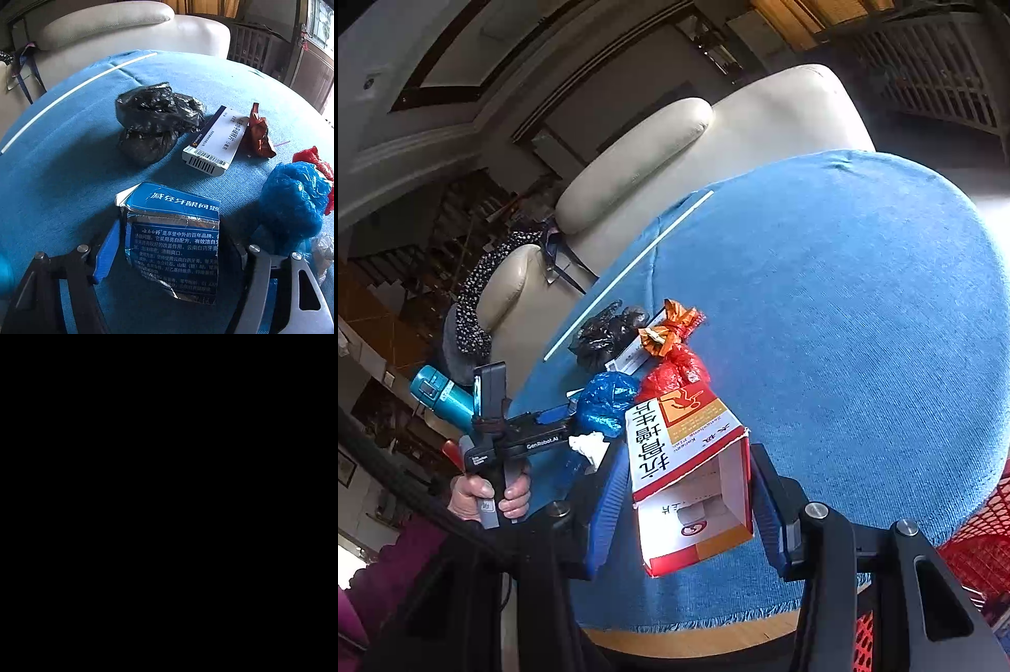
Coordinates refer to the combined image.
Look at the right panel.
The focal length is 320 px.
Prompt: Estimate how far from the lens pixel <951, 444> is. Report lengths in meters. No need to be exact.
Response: 0.12 m

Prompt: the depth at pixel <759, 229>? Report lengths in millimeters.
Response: 428 mm

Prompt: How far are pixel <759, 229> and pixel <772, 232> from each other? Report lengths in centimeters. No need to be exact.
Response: 4 cm

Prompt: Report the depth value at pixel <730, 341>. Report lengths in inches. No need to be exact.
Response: 12 in

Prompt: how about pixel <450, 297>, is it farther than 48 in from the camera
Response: Yes

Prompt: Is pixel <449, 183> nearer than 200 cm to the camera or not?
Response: No

